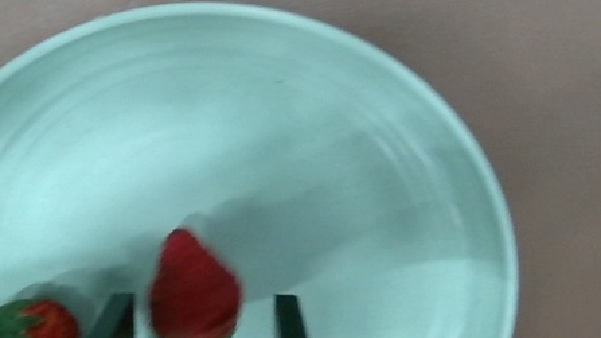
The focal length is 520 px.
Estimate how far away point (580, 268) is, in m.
0.194
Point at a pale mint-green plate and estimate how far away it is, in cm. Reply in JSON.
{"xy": [256, 125], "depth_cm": 17.1}
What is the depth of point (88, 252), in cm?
17.8
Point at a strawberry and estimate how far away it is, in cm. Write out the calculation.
Pixel: (196, 295)
Opposite edges: (154, 281), (240, 307)
Span in the image = √((240 - 154)² + (307 - 281)²) = 90 px
Actual span ≈ 2.8 cm
Depth = focal length · actual span / span in the image = 520 · 2.8 / 90 = 16.2 cm
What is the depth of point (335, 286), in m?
0.183
